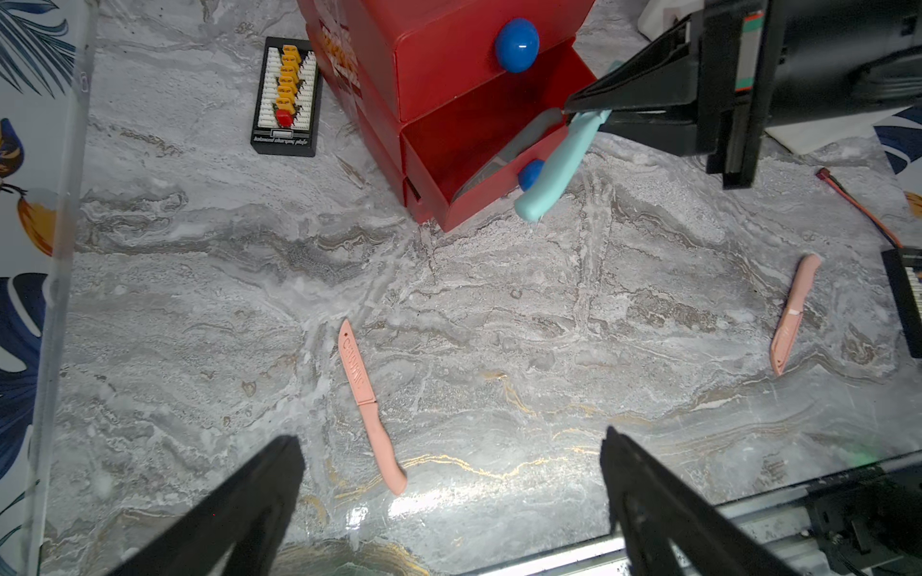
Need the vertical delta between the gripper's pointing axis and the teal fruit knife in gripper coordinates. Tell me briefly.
Looks like 5.3 centimetres up.

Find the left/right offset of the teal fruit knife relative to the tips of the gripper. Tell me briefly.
It's 6.0 centimetres to the right.

